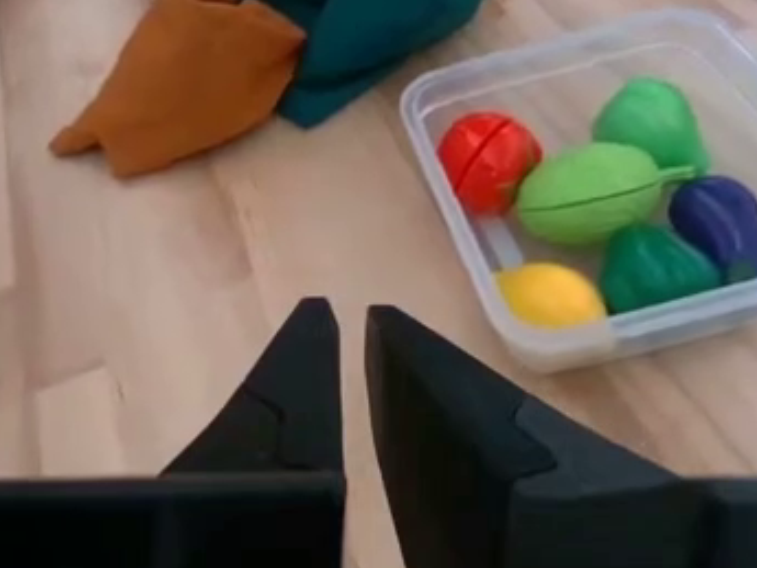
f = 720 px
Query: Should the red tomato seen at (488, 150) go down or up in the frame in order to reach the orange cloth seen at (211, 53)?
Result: up
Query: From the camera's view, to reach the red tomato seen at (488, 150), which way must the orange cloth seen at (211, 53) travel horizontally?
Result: right
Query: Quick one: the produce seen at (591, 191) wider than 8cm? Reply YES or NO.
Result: NO
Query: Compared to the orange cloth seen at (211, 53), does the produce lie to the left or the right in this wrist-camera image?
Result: right
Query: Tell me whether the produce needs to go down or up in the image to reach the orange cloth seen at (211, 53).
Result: up
